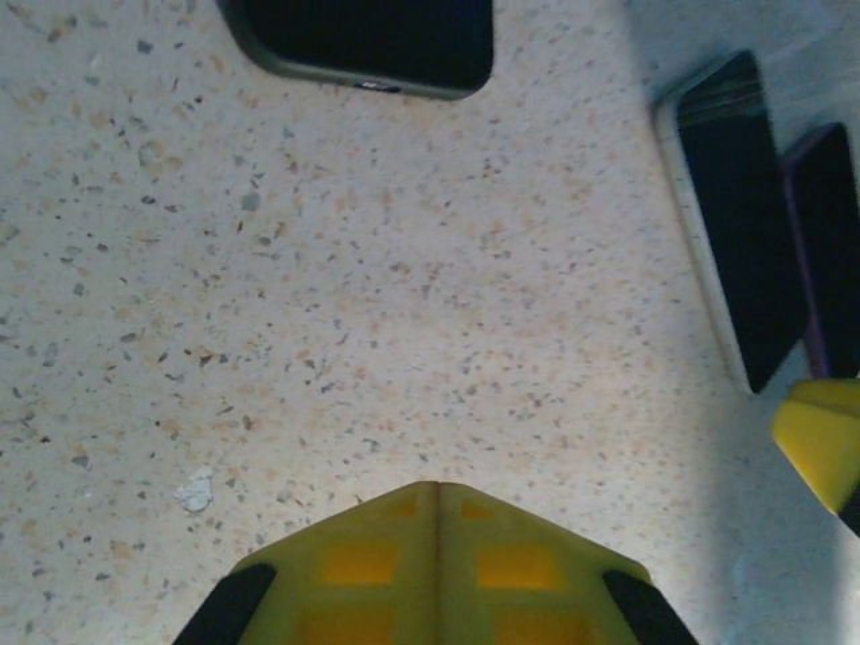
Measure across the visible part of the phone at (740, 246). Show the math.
Real size ≈ 14.5 cm
Opposite edges: (701, 71), (770, 377)
Size in the image = √((770 - 701)² + (377 - 71)²) = 314 px
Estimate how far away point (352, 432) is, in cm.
14.5
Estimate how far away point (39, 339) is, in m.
0.107
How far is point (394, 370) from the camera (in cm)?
15.1
